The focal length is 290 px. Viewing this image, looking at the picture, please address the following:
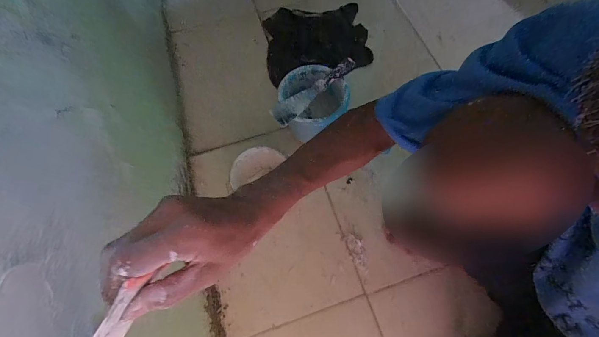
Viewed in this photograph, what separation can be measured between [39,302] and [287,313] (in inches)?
16.71

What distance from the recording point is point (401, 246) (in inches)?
22.57

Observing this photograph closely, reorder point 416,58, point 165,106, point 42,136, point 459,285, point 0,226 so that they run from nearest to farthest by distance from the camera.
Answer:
point 0,226, point 42,136, point 459,285, point 165,106, point 416,58

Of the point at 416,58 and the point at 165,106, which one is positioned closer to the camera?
the point at 165,106

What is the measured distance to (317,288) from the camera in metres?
0.567

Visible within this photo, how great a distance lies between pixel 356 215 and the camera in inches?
23.50

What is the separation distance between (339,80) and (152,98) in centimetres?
39.7

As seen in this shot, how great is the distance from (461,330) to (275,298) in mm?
332

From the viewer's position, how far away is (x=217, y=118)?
724mm

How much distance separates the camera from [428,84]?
0.310 m

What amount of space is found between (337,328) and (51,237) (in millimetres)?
475

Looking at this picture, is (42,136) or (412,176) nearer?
(42,136)

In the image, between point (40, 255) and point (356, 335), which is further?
point (356, 335)

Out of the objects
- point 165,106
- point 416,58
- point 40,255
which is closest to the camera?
point 40,255

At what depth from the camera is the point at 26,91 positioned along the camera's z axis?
247mm

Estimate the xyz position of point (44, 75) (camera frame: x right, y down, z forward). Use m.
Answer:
(-0.239, -0.087, 0.273)

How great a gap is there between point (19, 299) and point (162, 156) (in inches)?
16.31

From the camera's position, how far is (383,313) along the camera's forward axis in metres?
0.542

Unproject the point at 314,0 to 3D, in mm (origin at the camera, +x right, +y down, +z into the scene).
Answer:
(41, -450, 780)

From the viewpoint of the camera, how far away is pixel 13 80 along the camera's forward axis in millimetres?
239

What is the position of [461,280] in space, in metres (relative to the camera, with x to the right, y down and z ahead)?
(0.298, 0.206, 0.533)

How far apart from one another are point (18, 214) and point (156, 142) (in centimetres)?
39.0

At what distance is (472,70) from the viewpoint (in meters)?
0.268
